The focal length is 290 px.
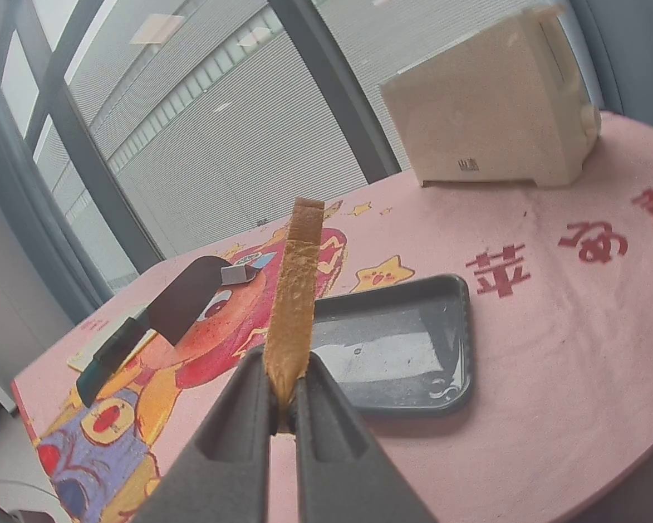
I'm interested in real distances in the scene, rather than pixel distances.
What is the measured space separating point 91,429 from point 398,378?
12.62 inches

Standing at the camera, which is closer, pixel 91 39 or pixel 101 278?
pixel 91 39

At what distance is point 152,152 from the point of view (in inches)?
45.01

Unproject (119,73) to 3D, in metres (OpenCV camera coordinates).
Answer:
(-0.949, -0.840, 0.938)

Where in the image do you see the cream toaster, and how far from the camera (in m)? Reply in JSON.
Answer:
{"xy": [490, 106], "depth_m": 0.237}

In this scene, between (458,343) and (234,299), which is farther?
(234,299)

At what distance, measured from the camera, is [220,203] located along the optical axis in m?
1.18

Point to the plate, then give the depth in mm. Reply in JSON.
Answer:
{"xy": [390, 341], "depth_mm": 204}

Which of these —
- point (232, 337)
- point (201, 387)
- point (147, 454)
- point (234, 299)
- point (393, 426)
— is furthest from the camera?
point (234, 299)

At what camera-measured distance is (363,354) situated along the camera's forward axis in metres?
0.21

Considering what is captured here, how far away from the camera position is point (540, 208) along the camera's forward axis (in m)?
0.23

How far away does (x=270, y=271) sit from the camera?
0.41 m

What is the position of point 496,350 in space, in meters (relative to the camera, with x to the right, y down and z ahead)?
(0.098, 0.054, 0.158)

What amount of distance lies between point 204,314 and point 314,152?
2.321 feet

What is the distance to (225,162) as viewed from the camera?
1054 millimetres

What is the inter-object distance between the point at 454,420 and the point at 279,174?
991 millimetres

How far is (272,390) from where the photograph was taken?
7.2 centimetres

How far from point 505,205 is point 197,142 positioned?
1126 mm

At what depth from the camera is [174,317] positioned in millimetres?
343

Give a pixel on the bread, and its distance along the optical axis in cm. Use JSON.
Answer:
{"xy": [294, 298], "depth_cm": 8.4}
